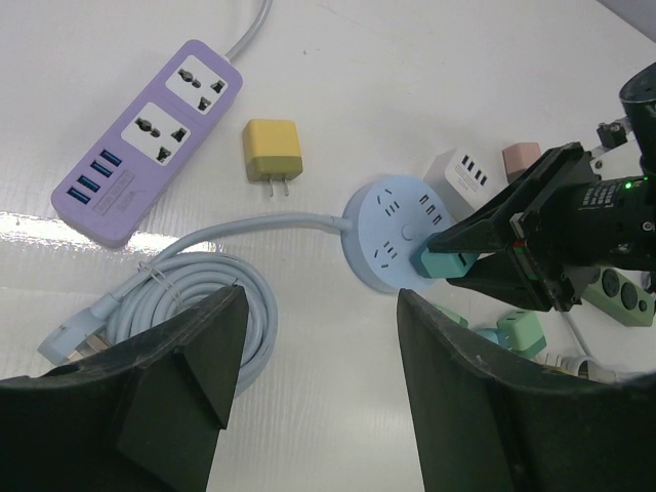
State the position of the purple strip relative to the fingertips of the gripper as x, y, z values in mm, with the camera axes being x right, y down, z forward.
(-118, -91, 118)

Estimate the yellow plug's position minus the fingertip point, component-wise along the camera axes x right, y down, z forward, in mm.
(-41, -94, 162)

